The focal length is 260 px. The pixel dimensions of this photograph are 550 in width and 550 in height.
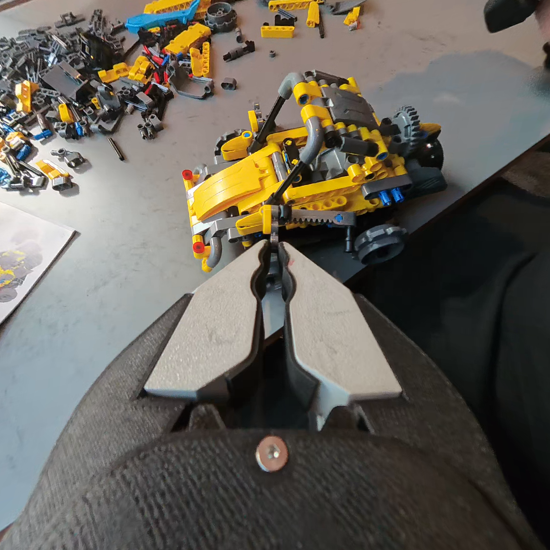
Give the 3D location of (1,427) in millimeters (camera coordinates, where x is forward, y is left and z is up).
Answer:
(174, 177, -99)

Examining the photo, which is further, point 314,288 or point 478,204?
point 478,204

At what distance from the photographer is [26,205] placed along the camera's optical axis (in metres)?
0.238

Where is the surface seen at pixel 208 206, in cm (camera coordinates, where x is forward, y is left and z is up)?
(17.8, 4.5, 4.7)

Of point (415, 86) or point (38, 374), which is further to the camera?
point (415, 86)

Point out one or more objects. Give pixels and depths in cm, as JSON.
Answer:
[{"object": "instruction booklet", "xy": [1, 261], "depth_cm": 21.7}, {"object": "grey table", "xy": [114, 312], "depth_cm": 19.9}]

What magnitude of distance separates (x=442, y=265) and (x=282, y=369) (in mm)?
152

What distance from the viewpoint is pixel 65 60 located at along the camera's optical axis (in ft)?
0.947

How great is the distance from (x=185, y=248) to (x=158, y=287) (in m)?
0.037

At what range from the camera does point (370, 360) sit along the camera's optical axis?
0.072 meters

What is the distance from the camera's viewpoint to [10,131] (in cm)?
26.7

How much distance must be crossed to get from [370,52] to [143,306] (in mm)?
352

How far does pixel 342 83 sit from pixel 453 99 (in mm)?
183

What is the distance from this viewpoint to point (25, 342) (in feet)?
0.634

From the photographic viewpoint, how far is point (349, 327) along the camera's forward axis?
0.269 feet

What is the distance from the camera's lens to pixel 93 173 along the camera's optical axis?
0.813 ft

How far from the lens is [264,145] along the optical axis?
0.597 feet

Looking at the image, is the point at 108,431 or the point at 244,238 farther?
the point at 244,238
